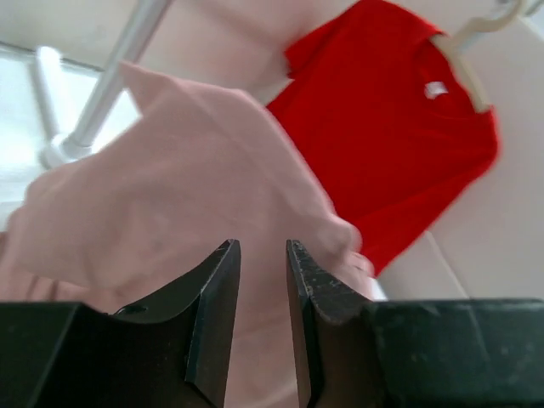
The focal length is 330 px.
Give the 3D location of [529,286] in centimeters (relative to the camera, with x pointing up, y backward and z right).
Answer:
(-15.0, -64.1, 49.8)

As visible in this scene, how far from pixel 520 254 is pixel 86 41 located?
0.87 metres

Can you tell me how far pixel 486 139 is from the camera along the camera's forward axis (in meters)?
0.50

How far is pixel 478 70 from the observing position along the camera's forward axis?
66.8 cm

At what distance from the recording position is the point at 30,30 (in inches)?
18.69

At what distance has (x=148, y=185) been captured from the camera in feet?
0.54

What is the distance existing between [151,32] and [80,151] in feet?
0.59

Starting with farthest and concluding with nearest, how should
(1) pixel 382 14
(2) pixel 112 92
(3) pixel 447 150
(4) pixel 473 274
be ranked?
(4) pixel 473 274 > (1) pixel 382 14 > (3) pixel 447 150 > (2) pixel 112 92

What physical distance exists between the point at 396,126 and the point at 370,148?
6.1 cm

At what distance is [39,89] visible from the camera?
45.7 cm

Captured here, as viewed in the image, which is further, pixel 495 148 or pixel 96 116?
pixel 495 148

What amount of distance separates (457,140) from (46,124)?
0.60 meters

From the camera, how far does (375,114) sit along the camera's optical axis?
2.056 ft

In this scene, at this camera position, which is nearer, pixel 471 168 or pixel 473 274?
pixel 471 168

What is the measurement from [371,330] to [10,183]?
456mm

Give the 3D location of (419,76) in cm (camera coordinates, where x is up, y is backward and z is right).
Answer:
(23.1, -57.7, 25.4)

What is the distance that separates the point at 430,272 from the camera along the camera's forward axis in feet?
2.48

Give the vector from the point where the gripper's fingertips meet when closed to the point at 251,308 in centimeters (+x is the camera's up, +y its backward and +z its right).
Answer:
(-3.5, -1.9, -0.6)

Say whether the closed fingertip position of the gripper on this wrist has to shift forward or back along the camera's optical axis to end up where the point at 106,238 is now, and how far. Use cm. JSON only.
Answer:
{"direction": "forward", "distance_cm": 2.5}

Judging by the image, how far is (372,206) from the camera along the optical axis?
61.4 cm

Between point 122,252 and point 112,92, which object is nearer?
point 122,252

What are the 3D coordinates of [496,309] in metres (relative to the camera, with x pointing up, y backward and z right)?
(-0.010, -0.033, 0.022)

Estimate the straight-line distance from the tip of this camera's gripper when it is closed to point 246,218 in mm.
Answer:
19

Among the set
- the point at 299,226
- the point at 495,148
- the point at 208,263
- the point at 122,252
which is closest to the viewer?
the point at 208,263

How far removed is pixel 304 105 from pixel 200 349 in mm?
688

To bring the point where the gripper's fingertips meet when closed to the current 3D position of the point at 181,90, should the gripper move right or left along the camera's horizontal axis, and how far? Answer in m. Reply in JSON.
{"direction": "left", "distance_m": 0.036}

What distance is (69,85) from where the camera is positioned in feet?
1.64
